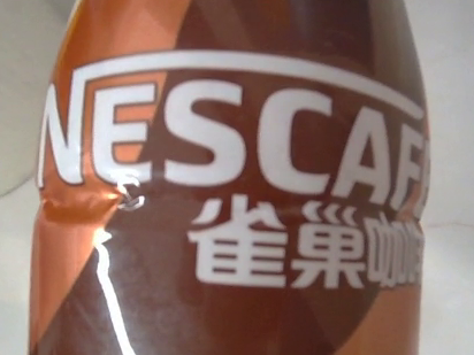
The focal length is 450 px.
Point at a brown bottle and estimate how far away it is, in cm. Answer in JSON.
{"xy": [235, 160], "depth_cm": 5.6}
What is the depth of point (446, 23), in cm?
29.7
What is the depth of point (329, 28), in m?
0.06
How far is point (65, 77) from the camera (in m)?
0.06
